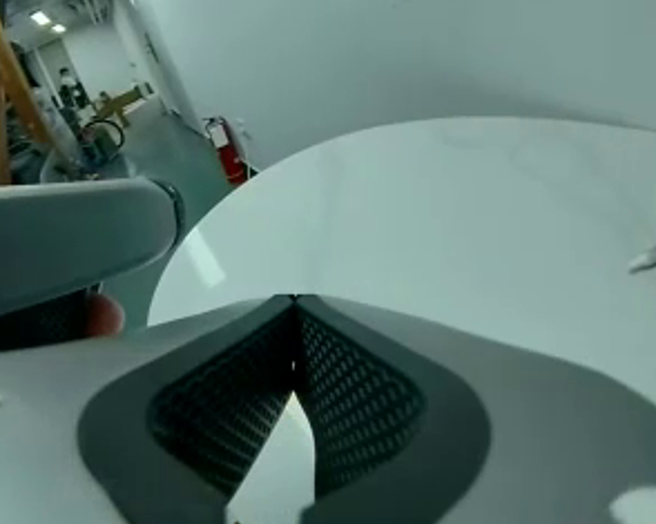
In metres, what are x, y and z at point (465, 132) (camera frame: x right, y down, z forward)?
(0.207, -0.178, 0.457)

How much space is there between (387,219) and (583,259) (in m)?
0.200

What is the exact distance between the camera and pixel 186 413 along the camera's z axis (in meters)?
0.077

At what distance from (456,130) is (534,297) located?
0.985 ft

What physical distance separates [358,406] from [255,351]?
0.032 meters

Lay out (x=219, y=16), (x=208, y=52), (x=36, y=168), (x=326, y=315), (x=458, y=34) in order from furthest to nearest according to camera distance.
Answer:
(x=36, y=168) > (x=208, y=52) > (x=219, y=16) > (x=458, y=34) > (x=326, y=315)

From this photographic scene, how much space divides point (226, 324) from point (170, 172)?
277.6 centimetres

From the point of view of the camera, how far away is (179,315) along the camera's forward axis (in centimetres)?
35.9

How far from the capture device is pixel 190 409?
0.257 feet

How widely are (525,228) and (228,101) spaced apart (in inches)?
65.22

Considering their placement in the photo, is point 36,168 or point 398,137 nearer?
point 398,137

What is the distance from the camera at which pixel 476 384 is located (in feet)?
0.253

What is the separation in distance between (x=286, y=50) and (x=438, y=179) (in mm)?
732

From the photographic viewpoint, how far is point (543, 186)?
0.341 meters

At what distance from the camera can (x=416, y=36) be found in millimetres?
502

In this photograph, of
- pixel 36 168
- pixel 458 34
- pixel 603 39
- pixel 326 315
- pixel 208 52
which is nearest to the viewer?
pixel 326 315

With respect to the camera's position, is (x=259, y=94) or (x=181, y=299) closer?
(x=181, y=299)

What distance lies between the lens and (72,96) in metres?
3.160

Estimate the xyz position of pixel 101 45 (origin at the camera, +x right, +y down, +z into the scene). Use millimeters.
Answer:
(-2817, -2435, 2982)

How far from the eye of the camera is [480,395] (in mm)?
73

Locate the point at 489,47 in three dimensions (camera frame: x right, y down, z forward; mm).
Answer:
(259, -305, 418)

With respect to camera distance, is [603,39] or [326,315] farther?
[603,39]

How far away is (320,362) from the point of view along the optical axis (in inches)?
4.28
